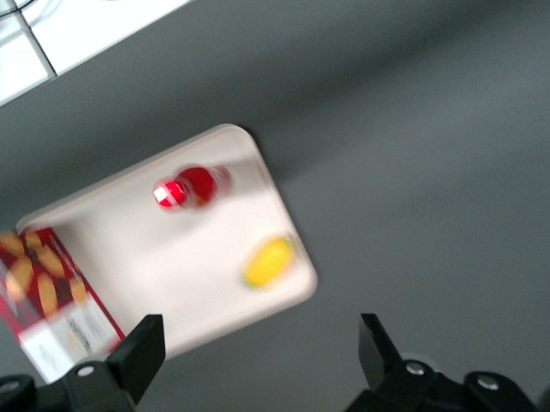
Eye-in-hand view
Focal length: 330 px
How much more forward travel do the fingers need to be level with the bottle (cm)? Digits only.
17.8

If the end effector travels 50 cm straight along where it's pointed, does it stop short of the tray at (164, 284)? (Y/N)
N

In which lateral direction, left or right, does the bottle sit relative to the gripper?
left

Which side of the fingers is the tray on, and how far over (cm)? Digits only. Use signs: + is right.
-16.1

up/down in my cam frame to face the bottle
up

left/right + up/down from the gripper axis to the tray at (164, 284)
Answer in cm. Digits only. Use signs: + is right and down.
(-16.1, 10.5)

